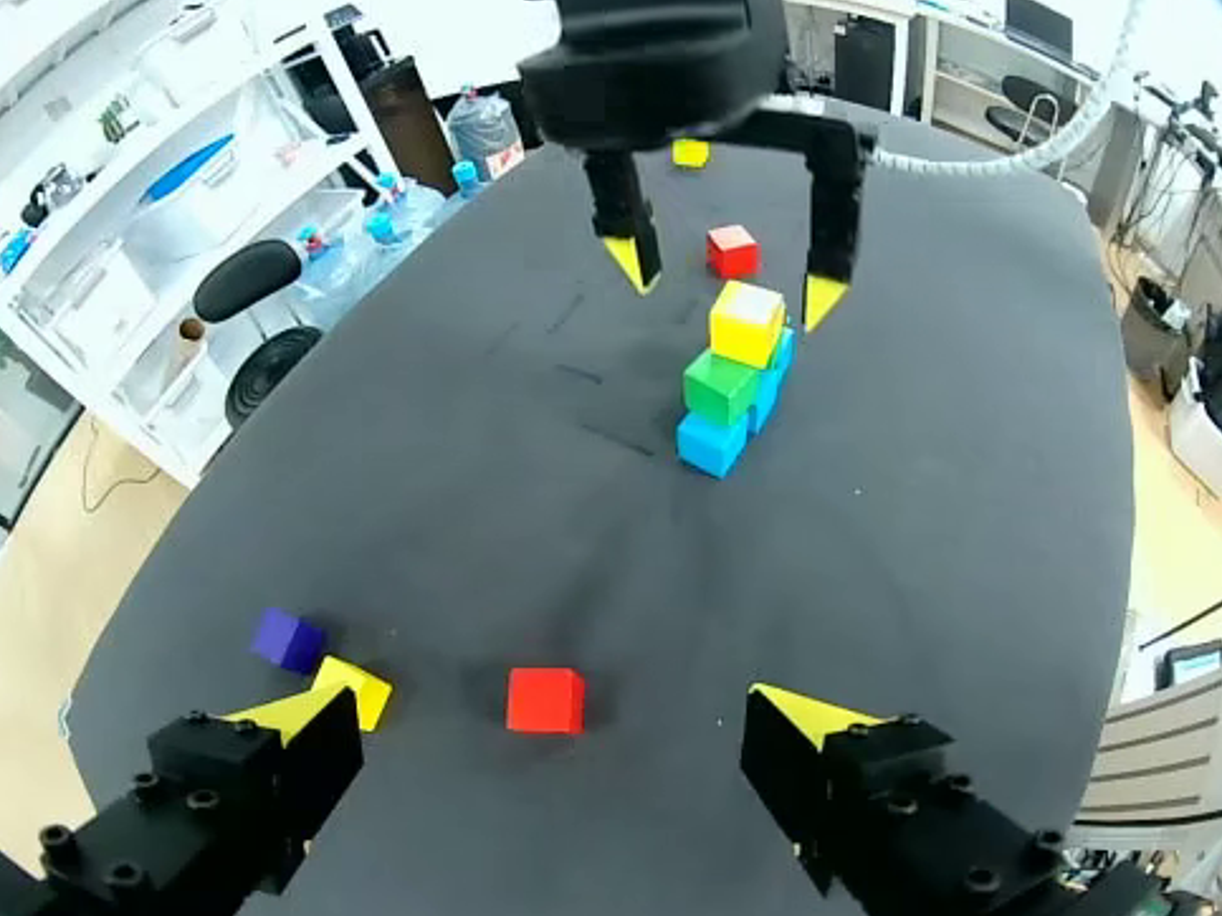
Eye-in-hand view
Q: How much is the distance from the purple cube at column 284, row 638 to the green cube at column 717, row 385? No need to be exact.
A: 0.28 meters
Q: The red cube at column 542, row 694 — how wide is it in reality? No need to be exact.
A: 0.03 meters
